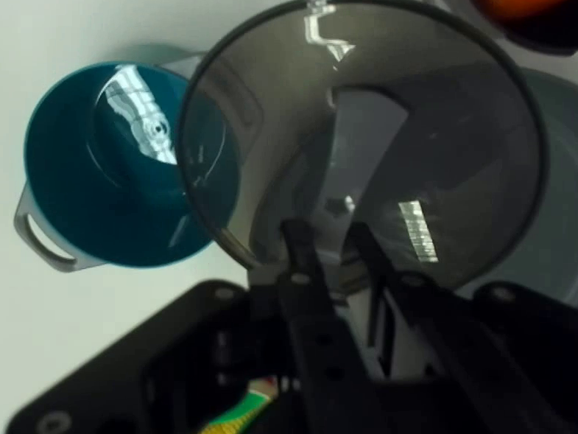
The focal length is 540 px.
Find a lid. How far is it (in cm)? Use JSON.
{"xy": [366, 96], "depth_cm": 16.5}
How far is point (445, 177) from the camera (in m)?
0.169
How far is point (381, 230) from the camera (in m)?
0.174
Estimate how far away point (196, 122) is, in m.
0.175
